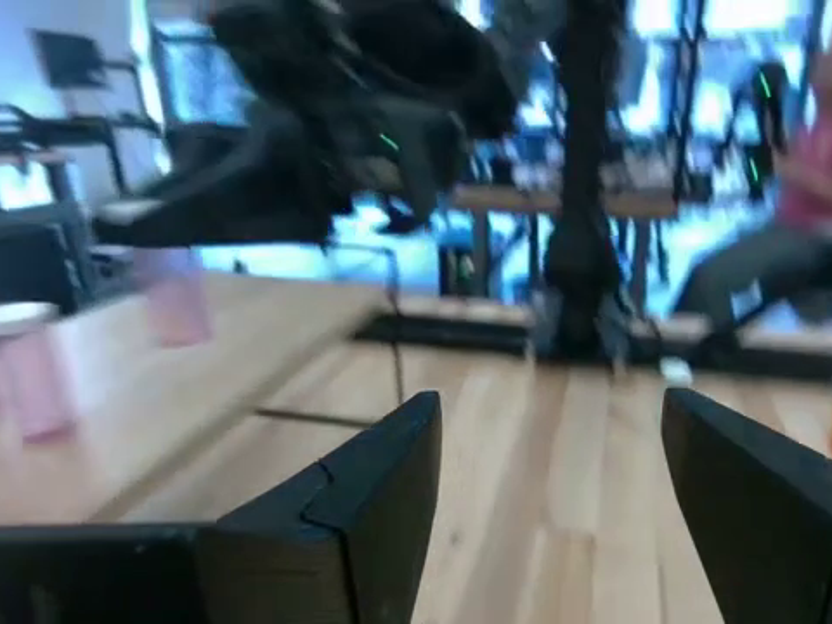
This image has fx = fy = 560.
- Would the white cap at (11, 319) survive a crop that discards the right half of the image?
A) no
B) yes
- B
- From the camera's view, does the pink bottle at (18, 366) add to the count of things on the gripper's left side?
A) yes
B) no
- A
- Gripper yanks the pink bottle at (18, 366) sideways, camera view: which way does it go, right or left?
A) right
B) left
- A
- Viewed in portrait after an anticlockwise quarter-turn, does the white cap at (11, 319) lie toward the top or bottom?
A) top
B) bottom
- B
